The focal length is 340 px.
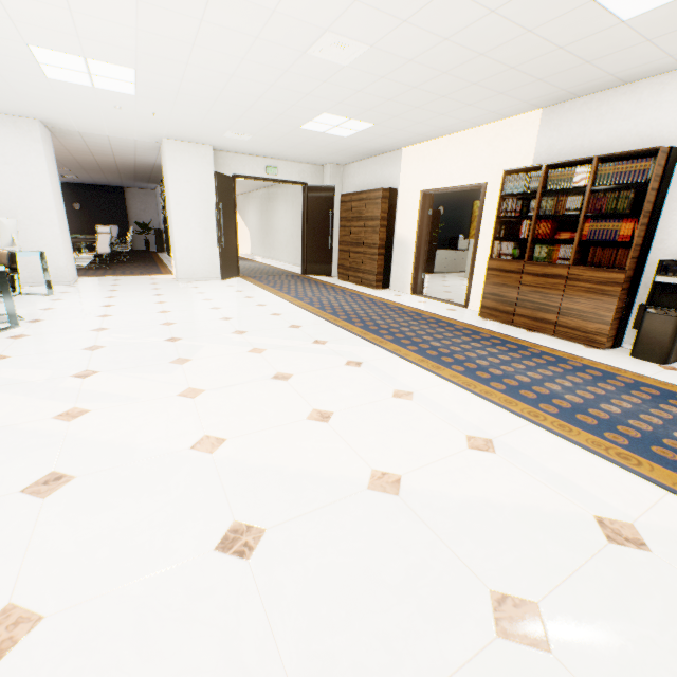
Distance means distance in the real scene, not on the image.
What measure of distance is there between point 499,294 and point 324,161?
6071 mm

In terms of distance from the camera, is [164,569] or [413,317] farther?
[413,317]

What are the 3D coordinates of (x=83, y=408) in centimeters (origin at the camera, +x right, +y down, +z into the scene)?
(-178, 49, 236)

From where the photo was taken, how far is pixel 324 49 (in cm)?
341

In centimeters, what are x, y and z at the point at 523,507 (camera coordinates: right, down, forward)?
(90, 82, 164)

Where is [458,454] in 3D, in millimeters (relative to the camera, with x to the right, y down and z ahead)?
(718, 693, 2025)

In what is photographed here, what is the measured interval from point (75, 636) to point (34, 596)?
0.26 meters

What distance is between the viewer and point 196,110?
17.6 ft

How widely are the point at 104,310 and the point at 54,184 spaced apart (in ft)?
12.3

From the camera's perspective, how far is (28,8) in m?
2.96

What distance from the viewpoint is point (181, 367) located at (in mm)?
3119

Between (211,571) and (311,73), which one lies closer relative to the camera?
(211,571)

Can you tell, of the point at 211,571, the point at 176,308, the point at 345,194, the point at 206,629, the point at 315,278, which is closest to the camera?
the point at 206,629

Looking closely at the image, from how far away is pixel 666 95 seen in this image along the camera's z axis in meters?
3.65

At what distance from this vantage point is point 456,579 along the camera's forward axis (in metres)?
1.28

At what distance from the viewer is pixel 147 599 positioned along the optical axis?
1.17 metres

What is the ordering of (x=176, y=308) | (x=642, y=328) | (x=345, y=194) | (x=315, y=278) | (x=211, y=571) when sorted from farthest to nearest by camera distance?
(x=315, y=278)
(x=345, y=194)
(x=176, y=308)
(x=642, y=328)
(x=211, y=571)

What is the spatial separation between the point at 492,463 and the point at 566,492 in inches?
14.2

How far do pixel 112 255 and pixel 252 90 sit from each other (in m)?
12.5

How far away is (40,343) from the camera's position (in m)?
3.60

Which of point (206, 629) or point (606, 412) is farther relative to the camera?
point (606, 412)

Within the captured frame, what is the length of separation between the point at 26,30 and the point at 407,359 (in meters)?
4.94

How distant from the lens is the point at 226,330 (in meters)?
4.30
